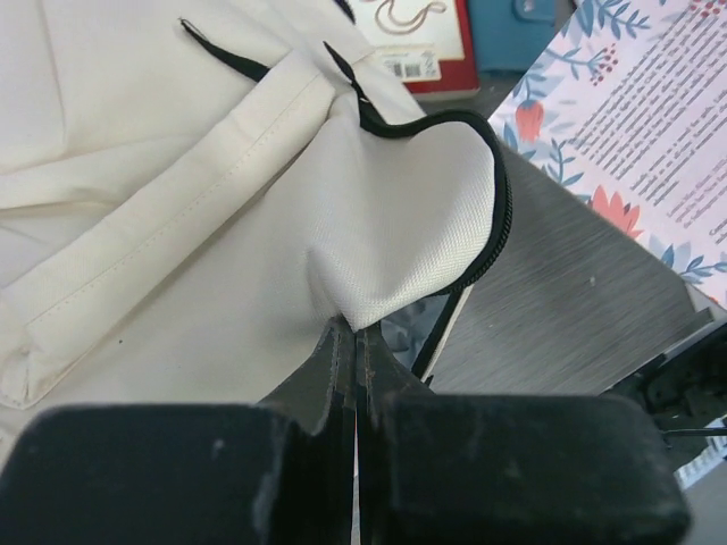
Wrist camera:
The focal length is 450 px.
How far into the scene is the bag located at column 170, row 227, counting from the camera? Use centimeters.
21.3 cm.

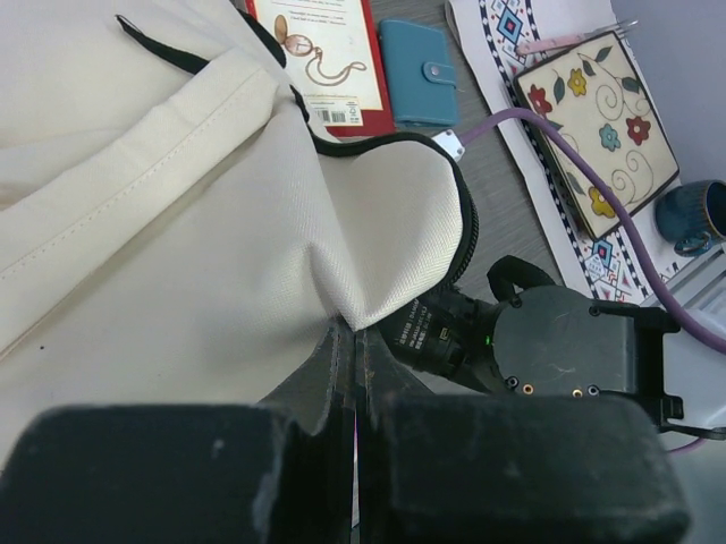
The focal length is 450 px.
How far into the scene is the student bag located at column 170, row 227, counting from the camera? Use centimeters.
21.3 cm.

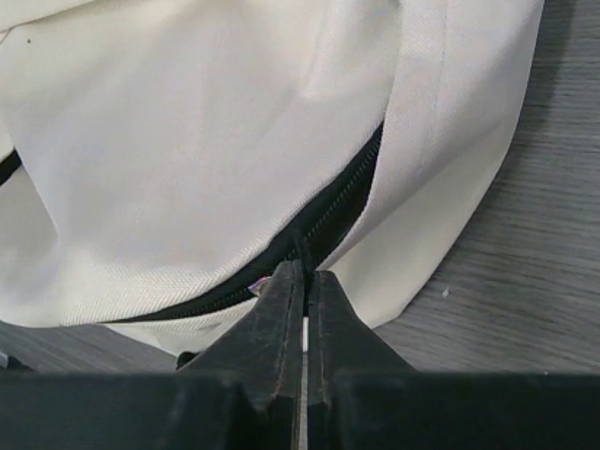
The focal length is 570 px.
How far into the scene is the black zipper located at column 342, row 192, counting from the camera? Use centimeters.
17.0 cm.

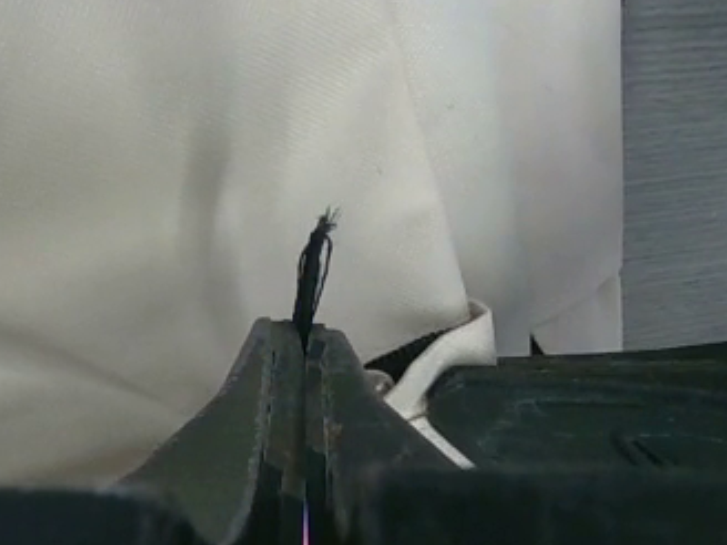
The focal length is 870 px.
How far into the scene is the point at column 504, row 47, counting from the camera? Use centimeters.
19.9 cm.

